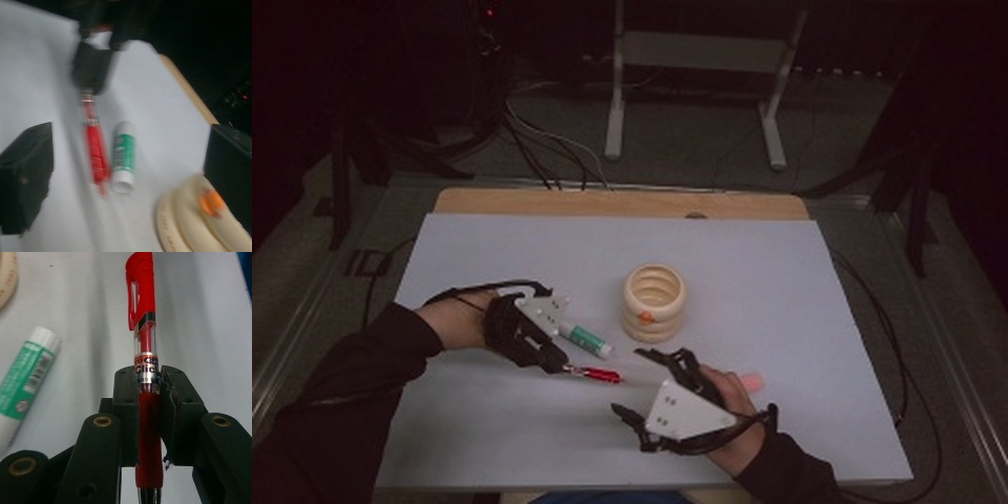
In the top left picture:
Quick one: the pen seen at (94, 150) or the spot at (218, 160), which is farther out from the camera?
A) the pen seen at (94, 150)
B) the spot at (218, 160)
A
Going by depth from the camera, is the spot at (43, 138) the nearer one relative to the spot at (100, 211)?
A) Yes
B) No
A
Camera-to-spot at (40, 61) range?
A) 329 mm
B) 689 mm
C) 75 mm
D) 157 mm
A
